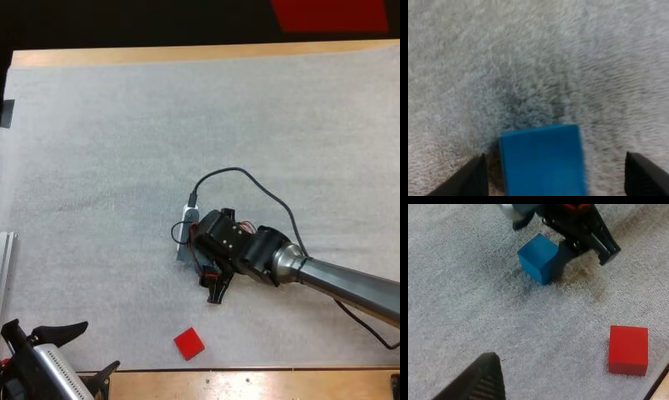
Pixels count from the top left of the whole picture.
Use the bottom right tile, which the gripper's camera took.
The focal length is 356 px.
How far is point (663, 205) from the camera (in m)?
0.502
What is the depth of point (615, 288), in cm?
43.8
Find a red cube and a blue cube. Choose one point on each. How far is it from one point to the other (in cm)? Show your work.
Red cube: pixel (628, 349), depth ≈ 33.4 cm
Blue cube: pixel (539, 258), depth ≈ 41.8 cm
Offset across the image ≈ 12.6 cm
Depth offset = 41.8 − 33.4 = 8.4 cm
Total distance = √(offset across the image² + depth offset²) = √(12.6² + 8.4²) = 15.1 cm
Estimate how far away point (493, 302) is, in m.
0.441
